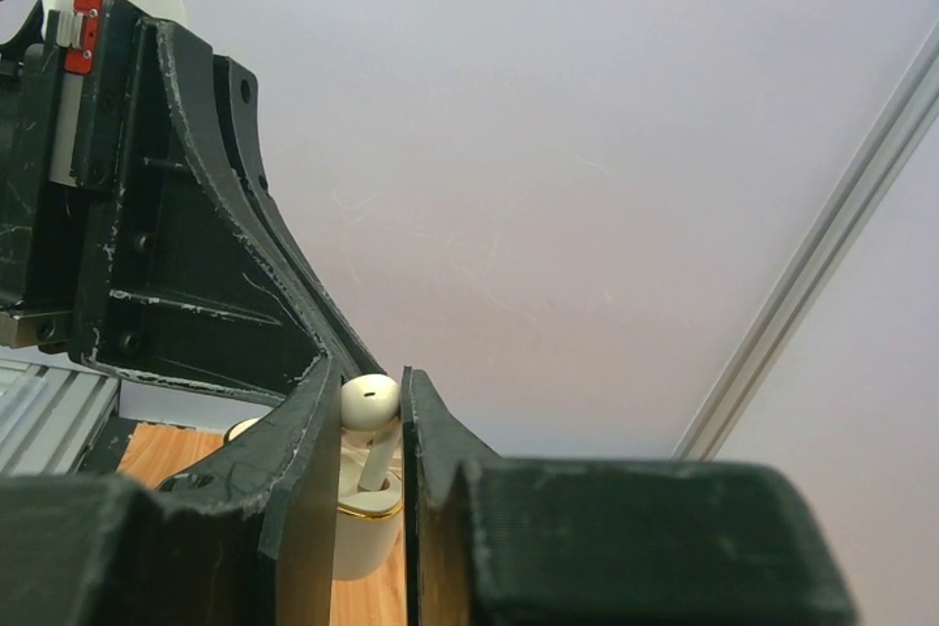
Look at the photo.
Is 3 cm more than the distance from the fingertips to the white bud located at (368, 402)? yes
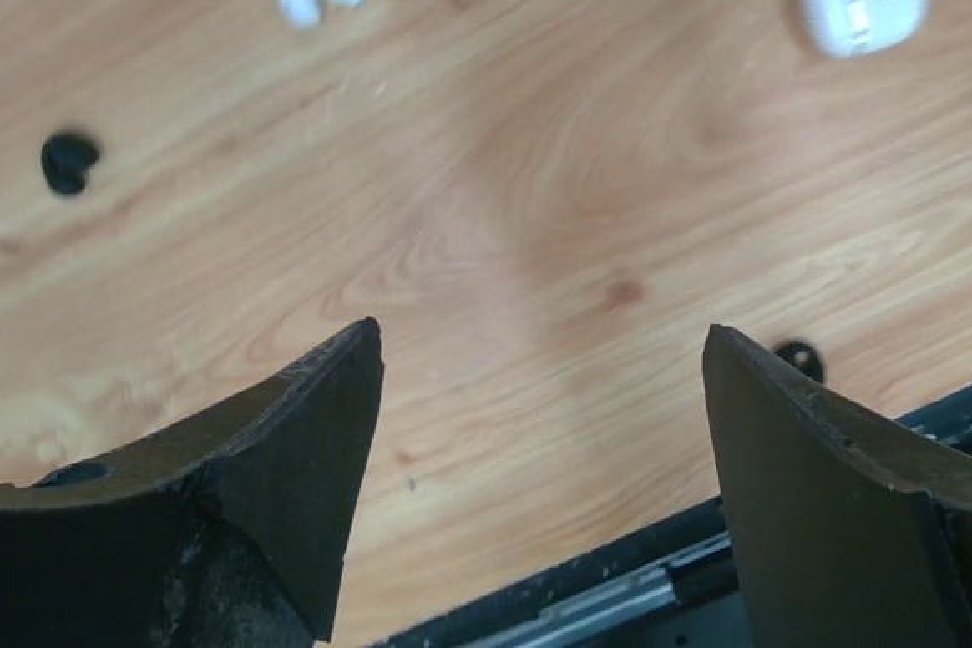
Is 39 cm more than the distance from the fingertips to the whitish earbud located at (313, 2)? yes
